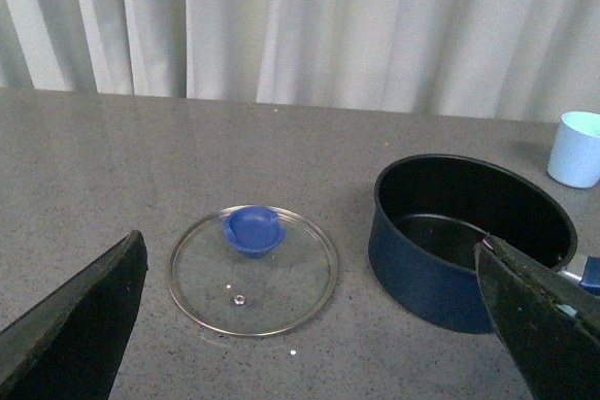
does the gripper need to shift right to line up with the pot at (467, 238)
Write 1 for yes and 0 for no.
1

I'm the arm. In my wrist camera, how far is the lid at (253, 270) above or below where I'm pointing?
down by 0.231 meters

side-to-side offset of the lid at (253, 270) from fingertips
left by 0.025 meters

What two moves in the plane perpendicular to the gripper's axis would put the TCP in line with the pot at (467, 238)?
right by 0.210 meters and down by 0.229 meters

